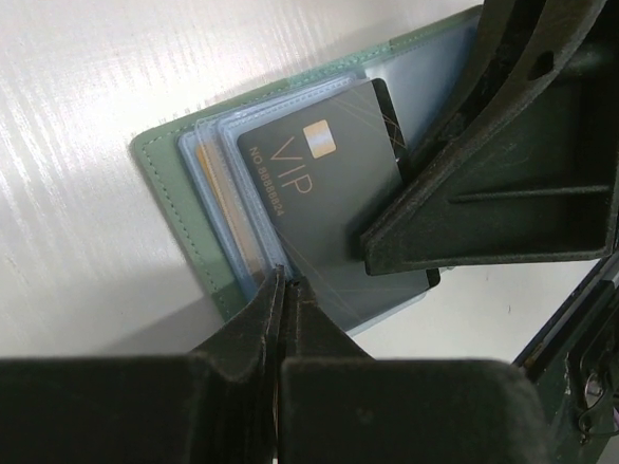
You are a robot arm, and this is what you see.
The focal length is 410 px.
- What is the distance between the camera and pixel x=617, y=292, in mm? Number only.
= 374
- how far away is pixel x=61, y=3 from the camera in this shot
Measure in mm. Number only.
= 119
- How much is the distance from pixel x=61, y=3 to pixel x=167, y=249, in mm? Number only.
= 79
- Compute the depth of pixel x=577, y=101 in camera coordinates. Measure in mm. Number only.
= 129
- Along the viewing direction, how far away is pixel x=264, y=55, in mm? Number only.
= 159
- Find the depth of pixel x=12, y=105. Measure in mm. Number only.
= 113
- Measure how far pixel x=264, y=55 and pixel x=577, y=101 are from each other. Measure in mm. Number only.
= 109
